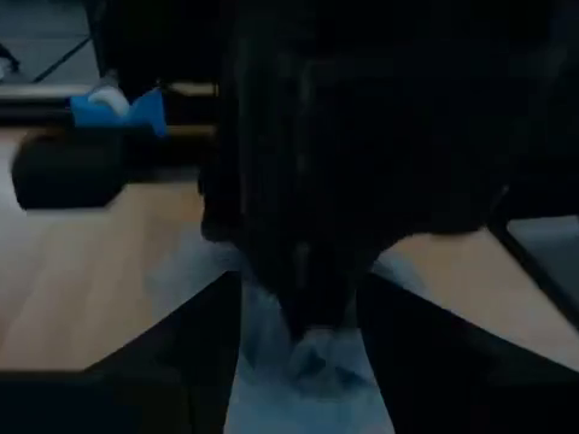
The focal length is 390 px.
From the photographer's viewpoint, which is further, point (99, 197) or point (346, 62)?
point (99, 197)

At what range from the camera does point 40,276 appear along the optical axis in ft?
0.92

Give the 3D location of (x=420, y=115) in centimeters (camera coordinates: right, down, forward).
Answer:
(2.1, -1.7, 6.6)

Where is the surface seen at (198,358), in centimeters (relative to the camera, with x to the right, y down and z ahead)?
(-1.4, 2.2, 6.1)

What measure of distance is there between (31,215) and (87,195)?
0.922 feet

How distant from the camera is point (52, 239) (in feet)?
1.03

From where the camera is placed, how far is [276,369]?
8.86 inches

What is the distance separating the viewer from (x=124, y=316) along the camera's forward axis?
25.7 cm

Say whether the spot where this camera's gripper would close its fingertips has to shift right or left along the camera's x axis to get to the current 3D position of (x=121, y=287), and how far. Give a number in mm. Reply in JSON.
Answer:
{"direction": "left", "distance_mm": 126}

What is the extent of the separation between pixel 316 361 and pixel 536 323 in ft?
0.53

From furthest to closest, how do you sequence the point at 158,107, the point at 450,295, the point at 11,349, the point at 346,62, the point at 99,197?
the point at 158,107 > the point at 450,295 > the point at 11,349 > the point at 99,197 > the point at 346,62

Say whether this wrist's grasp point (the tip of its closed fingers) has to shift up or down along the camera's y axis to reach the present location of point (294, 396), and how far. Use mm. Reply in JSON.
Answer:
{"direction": "down", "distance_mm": 80}

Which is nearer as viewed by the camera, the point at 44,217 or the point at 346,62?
the point at 346,62

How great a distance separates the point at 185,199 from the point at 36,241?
0.13 m

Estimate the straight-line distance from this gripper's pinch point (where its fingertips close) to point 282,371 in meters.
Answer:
0.13

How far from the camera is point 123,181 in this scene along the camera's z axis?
0.395 feet

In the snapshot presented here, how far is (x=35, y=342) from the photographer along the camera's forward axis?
233 mm

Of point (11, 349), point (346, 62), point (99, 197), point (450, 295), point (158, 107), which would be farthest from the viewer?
point (158, 107)

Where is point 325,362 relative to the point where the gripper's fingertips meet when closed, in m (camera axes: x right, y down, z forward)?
(0.018, 0.065, 0.120)

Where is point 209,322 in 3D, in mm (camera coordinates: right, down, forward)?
(-15, 20, 72)

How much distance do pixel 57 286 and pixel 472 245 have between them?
0.34 m

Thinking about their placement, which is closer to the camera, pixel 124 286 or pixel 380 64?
pixel 380 64

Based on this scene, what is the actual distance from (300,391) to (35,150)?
0.588 feet

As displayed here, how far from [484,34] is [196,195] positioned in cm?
34.2

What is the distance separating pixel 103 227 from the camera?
33.4 centimetres

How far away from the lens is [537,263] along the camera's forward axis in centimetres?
33.1

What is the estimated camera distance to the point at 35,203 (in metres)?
0.12
